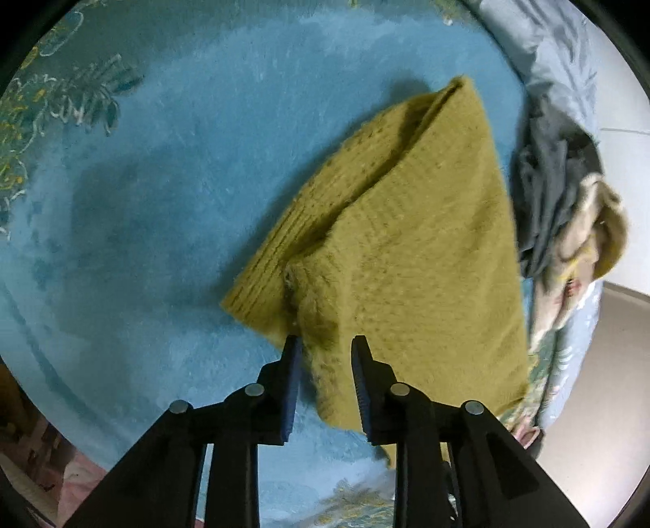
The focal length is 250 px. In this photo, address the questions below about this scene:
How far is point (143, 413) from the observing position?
12.9cm

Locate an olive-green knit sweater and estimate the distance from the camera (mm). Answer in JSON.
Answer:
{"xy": [410, 228], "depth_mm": 154}

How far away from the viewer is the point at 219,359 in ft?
0.475

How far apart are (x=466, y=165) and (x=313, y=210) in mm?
124

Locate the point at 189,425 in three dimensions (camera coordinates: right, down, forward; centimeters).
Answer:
(-4.4, 4.9, 6.3)

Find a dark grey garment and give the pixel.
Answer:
[553,183]

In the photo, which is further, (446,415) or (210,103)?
(210,103)

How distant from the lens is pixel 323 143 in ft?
0.465

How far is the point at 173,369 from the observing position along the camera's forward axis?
5.30 inches

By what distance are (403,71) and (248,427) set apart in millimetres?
250

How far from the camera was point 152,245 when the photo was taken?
11.7cm

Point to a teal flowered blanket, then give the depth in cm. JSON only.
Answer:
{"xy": [171, 171], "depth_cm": 11.3}

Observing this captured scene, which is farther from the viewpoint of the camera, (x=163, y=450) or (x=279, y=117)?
(x=279, y=117)

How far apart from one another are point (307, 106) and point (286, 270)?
105mm

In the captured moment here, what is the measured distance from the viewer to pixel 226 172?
0.411 feet

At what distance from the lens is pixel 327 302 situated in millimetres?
135

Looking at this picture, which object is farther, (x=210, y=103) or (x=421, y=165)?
(x=421, y=165)

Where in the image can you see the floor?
(601, 366)

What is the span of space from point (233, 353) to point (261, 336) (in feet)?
0.072

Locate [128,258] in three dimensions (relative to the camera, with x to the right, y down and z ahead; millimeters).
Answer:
(-112, -11, 113)

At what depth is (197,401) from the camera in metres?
0.144
